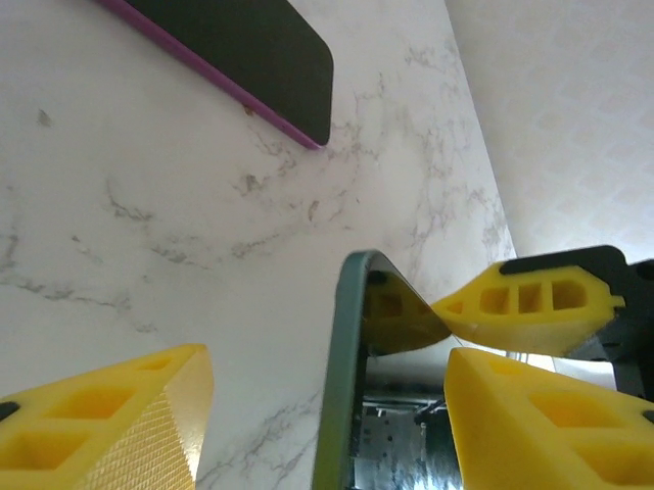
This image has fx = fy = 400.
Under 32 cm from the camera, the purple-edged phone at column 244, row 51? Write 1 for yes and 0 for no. 1
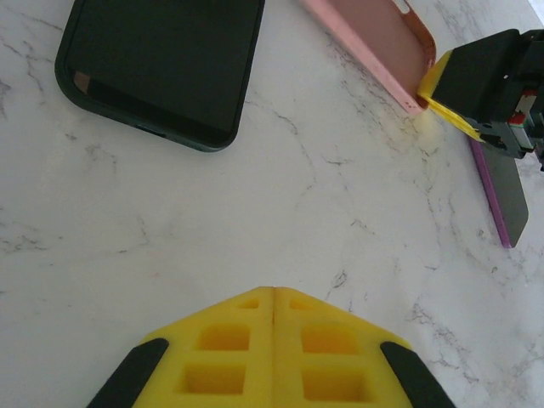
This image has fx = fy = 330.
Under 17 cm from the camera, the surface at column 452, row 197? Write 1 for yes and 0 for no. 0
